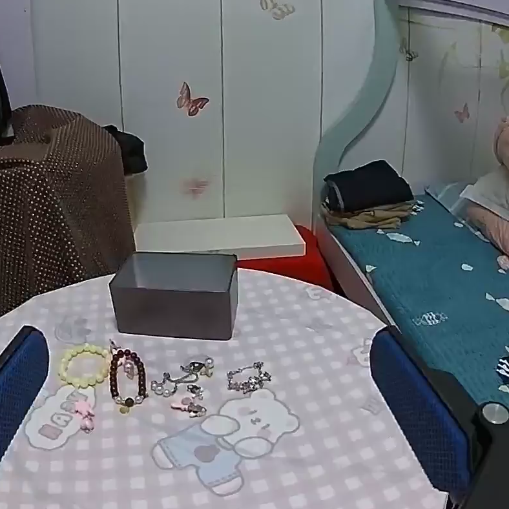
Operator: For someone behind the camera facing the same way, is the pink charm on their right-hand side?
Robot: no
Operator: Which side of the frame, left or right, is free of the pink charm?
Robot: right
